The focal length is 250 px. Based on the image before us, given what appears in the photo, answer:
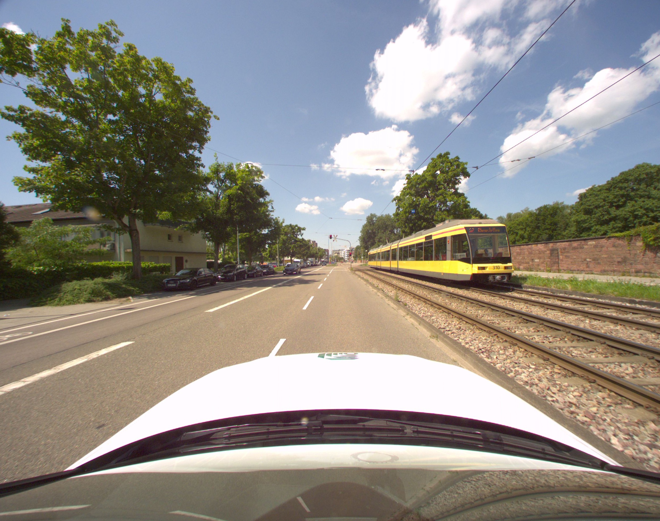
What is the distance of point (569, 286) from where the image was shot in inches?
367

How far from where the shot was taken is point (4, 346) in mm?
5073

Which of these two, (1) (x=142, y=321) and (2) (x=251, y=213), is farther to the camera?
(2) (x=251, y=213)

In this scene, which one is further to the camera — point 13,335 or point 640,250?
point 640,250

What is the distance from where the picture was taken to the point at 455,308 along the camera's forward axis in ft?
25.0

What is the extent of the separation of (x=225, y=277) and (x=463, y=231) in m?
19.7

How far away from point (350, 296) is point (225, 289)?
31.2 feet

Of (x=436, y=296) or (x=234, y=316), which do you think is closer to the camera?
(x=234, y=316)

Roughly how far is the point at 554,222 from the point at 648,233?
250ft

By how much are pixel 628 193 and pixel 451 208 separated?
3957 cm

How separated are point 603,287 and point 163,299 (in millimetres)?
18292

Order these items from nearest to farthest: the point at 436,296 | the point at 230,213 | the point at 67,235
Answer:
the point at 436,296 < the point at 67,235 < the point at 230,213

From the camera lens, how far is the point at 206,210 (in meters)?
24.6

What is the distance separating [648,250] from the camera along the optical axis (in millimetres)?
11496

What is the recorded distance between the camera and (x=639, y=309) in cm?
634

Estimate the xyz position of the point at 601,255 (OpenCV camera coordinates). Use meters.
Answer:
(14.66, -0.21, 13.58)

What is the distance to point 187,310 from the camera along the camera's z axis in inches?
322

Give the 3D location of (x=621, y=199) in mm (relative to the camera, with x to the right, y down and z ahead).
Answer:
(52562, -10769, 45229)

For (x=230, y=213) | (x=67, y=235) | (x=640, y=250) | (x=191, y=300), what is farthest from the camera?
(x=230, y=213)

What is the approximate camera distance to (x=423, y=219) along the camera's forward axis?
37.3 m

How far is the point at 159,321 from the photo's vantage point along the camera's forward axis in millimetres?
6661

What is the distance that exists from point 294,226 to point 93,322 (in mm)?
59670

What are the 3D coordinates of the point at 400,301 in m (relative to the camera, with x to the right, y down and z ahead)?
(2.37, 1.49, 8.86)
